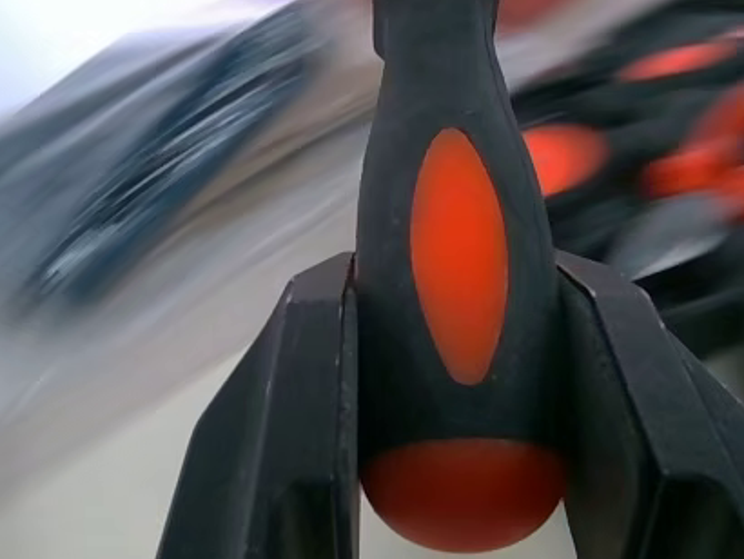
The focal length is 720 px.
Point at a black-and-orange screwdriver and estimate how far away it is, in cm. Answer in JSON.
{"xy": [463, 470], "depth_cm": 7.0}
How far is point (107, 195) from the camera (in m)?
0.317
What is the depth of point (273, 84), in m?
0.378
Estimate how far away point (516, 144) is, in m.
0.088
